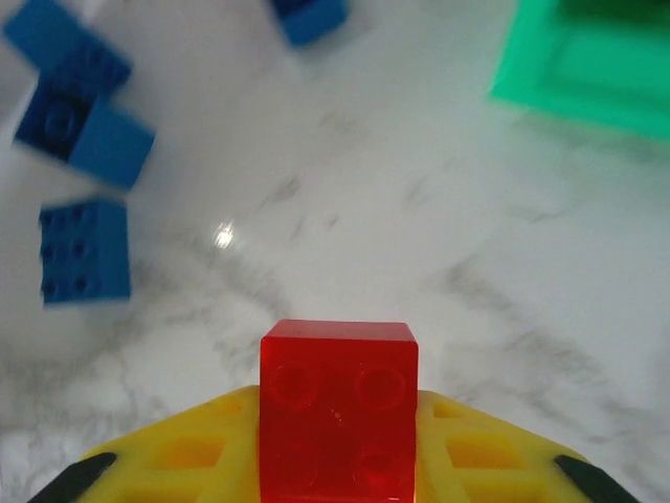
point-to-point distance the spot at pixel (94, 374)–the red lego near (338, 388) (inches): 6.8
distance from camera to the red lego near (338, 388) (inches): 3.0
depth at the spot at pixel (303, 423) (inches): 2.8
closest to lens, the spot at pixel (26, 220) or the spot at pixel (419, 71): spot at pixel (419, 71)
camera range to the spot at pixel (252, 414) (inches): 3.0
